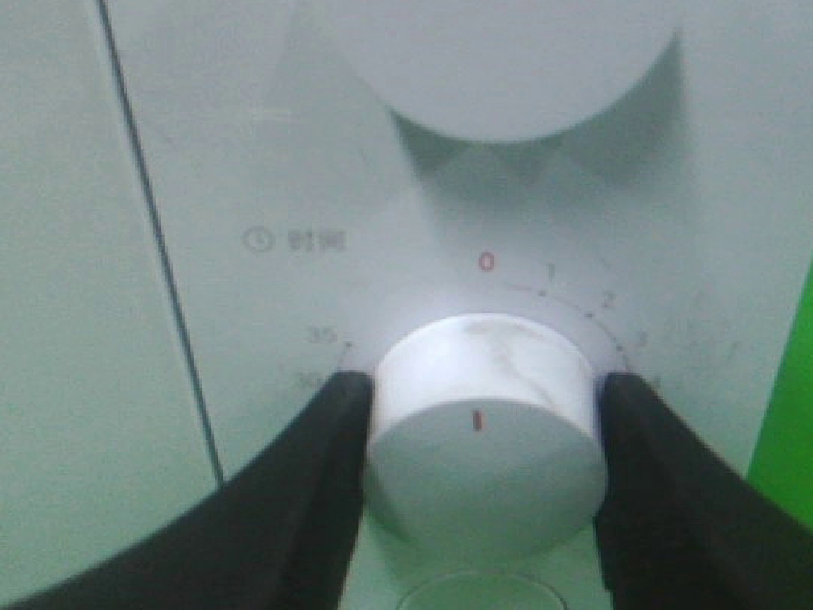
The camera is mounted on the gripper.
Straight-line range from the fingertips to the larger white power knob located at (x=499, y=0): 7.2 centimeters.
